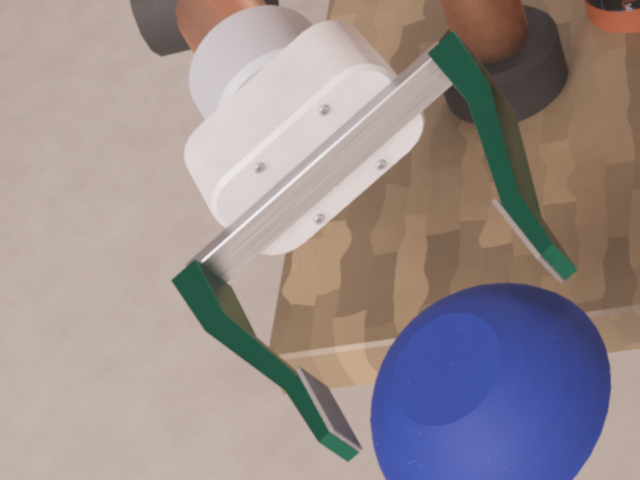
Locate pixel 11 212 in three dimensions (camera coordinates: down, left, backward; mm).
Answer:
(-38, 432, -2026)

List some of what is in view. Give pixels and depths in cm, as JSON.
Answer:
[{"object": "bowl", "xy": [492, 389], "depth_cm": 46.2}]

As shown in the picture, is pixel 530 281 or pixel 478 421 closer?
pixel 478 421

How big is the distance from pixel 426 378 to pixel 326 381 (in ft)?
0.796

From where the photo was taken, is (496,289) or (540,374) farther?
(496,289)

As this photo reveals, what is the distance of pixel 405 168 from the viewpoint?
2.555 ft

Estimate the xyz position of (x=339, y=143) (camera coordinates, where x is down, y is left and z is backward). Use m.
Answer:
(-0.038, -0.008, -0.569)

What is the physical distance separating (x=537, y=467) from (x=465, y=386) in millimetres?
34

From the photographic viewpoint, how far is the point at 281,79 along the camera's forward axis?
576 mm

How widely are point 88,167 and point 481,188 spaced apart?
1360 mm

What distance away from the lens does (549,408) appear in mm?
460

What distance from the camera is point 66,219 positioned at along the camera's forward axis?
197.3 centimetres

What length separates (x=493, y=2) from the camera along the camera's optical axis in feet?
2.418

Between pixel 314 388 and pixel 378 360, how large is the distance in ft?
0.620

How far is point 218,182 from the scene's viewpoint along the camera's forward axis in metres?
0.568

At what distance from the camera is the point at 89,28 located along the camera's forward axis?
7.590 feet

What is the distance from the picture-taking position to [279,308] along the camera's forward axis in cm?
73.4

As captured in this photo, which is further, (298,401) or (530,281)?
(530,281)
